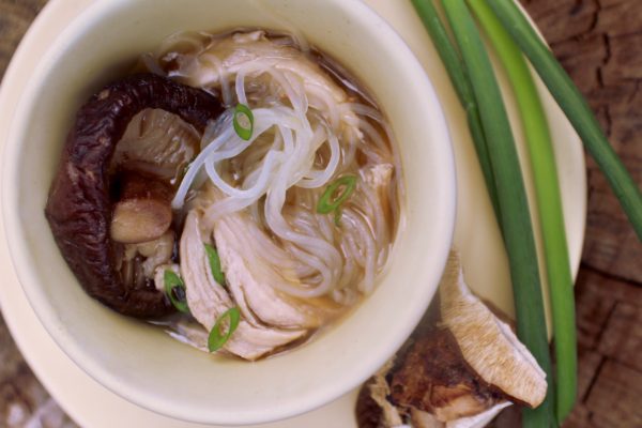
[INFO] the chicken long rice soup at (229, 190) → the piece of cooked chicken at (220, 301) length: 1.1 inches
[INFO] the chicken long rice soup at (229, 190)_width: 3.5 inches
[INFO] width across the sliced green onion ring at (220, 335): 0.2 inches
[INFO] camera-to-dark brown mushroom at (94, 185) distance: 9.1 inches
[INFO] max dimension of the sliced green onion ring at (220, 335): 0.5 inches
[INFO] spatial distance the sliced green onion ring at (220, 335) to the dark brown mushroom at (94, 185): 2.1 inches
